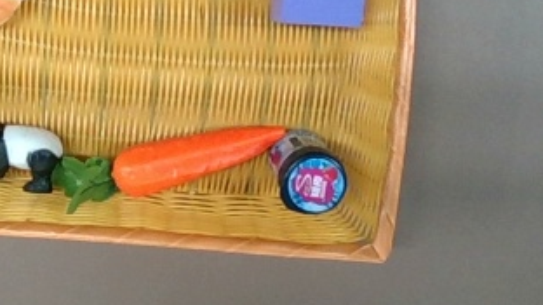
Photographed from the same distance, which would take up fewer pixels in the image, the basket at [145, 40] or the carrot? the carrot
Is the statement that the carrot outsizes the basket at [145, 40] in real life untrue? yes
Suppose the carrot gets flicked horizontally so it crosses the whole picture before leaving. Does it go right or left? right
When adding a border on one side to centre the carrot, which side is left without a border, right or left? right
